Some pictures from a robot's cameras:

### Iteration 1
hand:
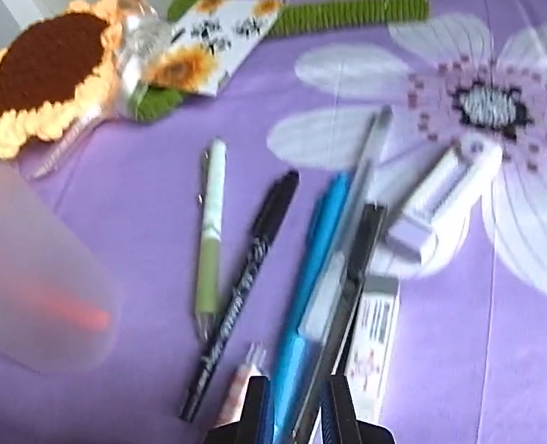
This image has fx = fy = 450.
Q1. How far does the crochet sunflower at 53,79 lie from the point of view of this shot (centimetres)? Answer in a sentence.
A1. I'd estimate 33.3 centimeters.

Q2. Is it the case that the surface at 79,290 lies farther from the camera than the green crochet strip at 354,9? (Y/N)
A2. N.

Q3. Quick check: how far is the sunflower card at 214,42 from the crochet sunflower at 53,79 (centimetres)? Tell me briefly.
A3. Approximately 13.9 centimeters.

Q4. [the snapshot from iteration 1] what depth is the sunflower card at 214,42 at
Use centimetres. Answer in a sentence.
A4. The camera is 32.2 centimeters from the sunflower card at 214,42.


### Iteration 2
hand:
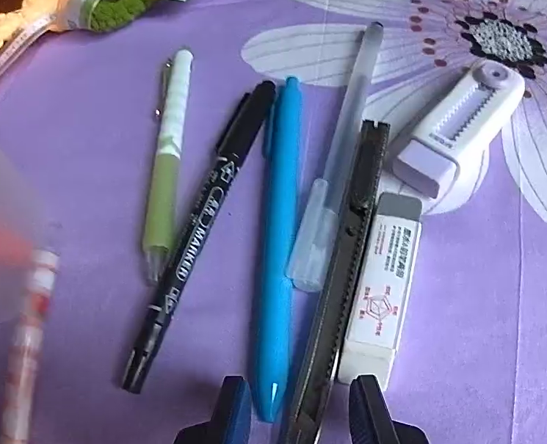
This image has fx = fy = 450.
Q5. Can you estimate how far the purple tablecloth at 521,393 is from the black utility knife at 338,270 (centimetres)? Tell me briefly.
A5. About 7.1 centimeters apart.

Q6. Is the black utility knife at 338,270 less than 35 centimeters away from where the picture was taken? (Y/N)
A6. Y.

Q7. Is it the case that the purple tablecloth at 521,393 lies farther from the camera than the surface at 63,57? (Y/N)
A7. N.

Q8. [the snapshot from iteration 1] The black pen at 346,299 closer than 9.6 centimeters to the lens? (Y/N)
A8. N.

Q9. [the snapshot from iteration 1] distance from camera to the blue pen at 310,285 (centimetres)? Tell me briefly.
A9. 20.1 centimeters, roughly.

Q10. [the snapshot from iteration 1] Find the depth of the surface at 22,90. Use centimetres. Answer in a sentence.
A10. I'd estimate 33.2 centimeters.

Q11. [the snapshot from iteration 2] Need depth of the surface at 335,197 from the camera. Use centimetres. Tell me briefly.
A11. Approximately 16.1 centimeters.

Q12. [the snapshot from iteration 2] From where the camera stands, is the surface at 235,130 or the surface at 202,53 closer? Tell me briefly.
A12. Should be the surface at 235,130.

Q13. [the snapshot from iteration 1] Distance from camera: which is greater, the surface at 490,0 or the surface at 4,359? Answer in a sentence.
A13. The surface at 490,0 is more distant.

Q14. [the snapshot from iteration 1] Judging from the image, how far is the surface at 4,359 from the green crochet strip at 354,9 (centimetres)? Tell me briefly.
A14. Straight line: 34.6 centimeters.

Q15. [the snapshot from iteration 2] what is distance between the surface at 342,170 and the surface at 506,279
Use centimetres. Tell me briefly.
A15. Roughly 7.1 centimeters.

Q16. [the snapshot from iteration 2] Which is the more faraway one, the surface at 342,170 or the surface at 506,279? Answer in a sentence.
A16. My answer is the surface at 342,170.

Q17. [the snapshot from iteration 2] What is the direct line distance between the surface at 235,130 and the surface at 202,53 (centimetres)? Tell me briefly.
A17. 7.6 centimeters

